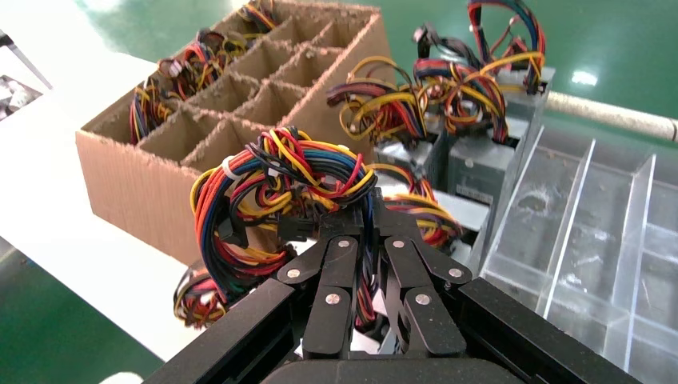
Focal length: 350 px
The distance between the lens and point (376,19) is 0.557 metres.
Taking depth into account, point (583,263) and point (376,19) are 0.474 metres apart.
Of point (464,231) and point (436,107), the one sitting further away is point (436,107).
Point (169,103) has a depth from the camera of 0.502 metres.
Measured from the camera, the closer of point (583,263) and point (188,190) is point (188,190).
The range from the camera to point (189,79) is 0.534 metres.
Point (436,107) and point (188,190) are 0.314 metres apart.
